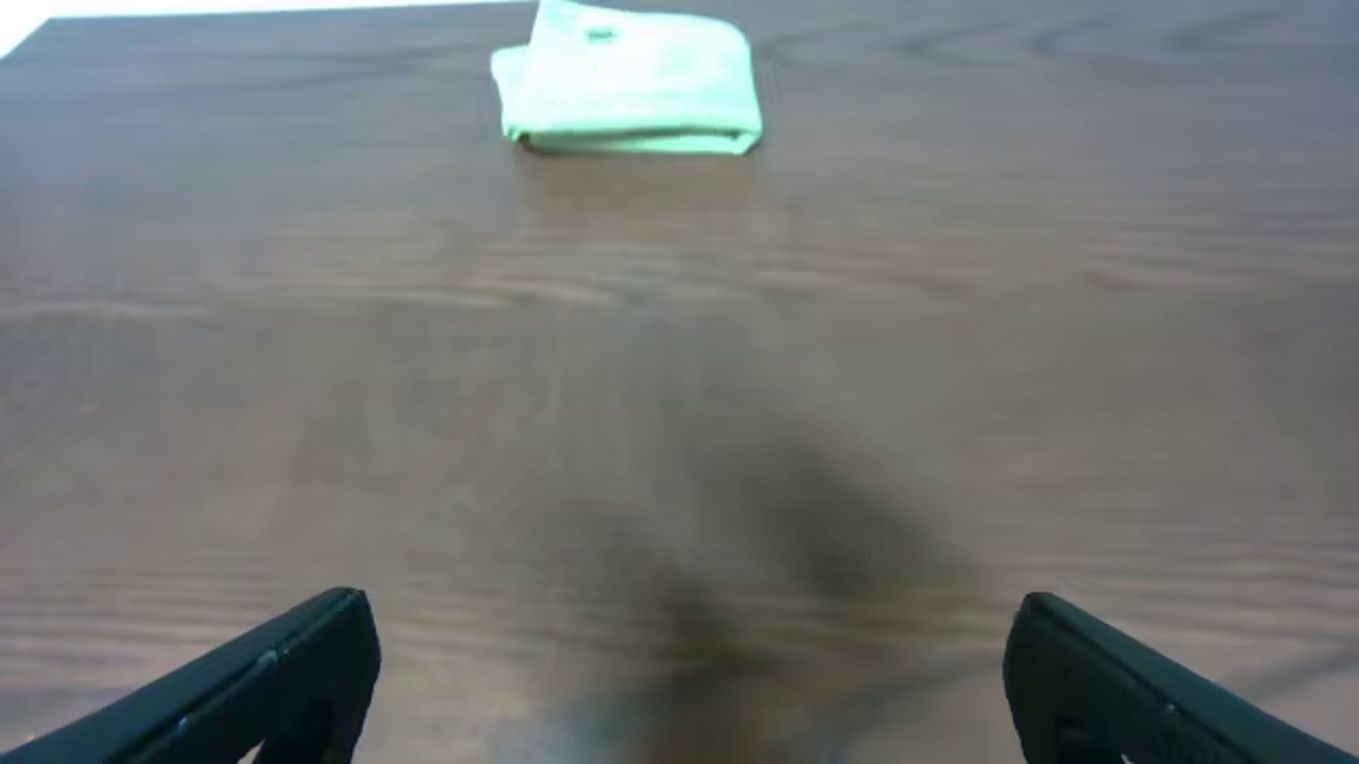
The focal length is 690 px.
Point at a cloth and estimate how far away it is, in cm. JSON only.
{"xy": [621, 83], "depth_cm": 42.0}
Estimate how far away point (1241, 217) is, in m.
0.378
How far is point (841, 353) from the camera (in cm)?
33.1
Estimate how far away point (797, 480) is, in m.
0.291
